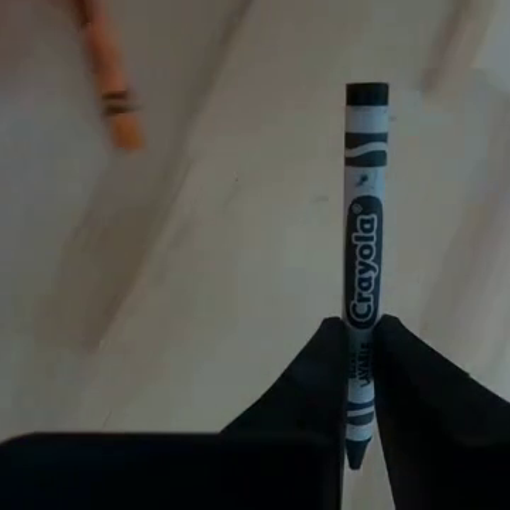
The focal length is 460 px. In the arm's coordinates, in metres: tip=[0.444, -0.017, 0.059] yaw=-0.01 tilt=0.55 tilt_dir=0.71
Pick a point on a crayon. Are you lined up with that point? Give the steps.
Crayon: pixel (367, 94)
Where the gripper would land: (269, 306)
Offset right in the picture ≈ -0.009 m (measured in the arm's xy plane; from this camera angle, the point appears right of the landing spot)
Offset up in the picture ≈ 0.049 m
Picture right, in the arm's axes = (cos(yaw), sin(yaw)) = (cos(-0.01), sin(-0.01)) = (1.000, -0.010)
Picture up, in the arm's axes = (-sin(yaw), cos(yaw)) = (0.010, 1.000)
Move = offset right * picture right + offset up * picture up = -0.009 * (1.000, -0.010) + 0.049 * (0.010, 1.000) = (-0.009, 0.049) m
Goal = tip + move = (0.444, -0.017) + (-0.009, 0.049) = (0.435, 0.032) m
Distance to move = sqrt((-0.009)^2 + 0.049^2) = 0.050 m
Lined up (within 0.02 m)? 0.050 >= 0.02, so no
